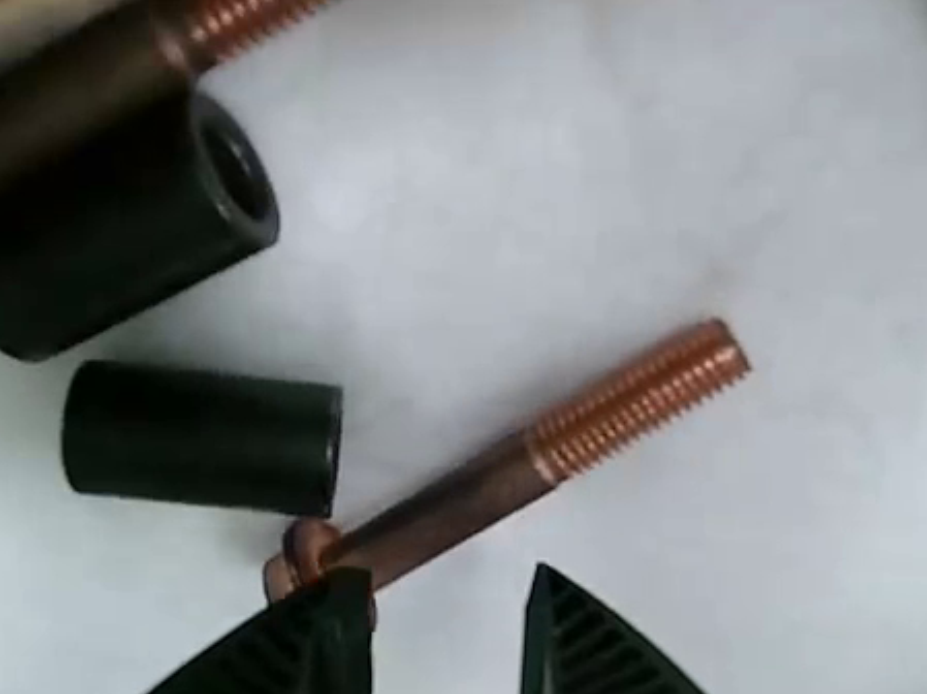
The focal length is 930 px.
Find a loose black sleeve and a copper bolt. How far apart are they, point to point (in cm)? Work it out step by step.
Loose black sleeve: pixel (203, 440), depth ≈ 12.2 cm
Copper bolt: pixel (523, 463), depth ≈ 13.5 cm
Gap in the image plane ≈ 4.4 cm
Depth gap = 13.5 - 12.2 = 1.3 cm
Total distance = √(gap in the image plane² + depth gap²) = √(4.4² + 1.3²) = 4.6 cm
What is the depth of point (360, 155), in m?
0.116
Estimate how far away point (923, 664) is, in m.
0.170
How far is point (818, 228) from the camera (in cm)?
12.0
